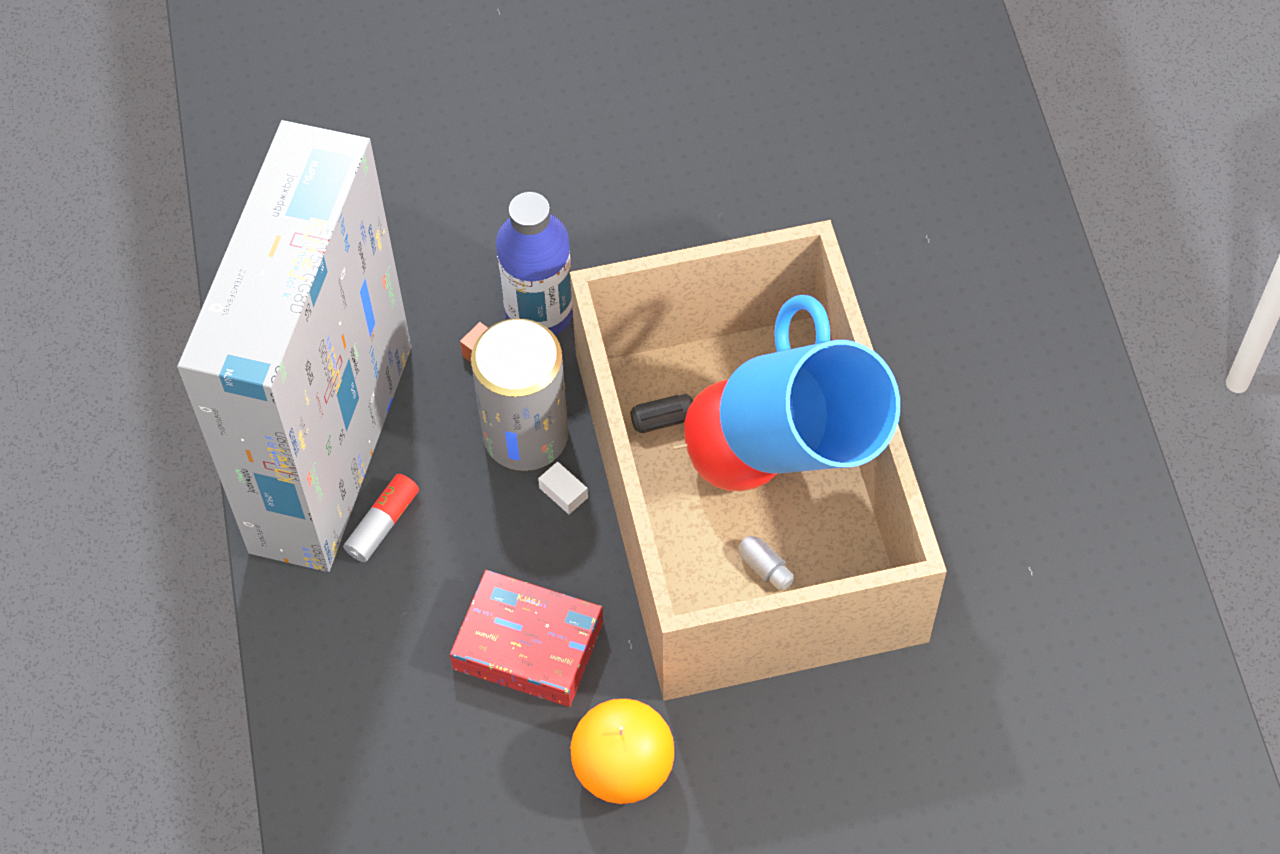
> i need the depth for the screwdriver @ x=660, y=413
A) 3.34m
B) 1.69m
B
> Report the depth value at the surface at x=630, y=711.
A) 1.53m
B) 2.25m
A
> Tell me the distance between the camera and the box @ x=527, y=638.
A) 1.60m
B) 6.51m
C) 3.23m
A
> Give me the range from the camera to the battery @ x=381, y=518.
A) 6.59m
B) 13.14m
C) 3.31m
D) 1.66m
D
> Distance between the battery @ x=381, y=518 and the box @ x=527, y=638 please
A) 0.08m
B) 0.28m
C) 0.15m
C
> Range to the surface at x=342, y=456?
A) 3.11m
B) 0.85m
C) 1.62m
C
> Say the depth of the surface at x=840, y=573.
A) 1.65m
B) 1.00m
A
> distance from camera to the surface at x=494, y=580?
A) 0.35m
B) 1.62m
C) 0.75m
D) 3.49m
B
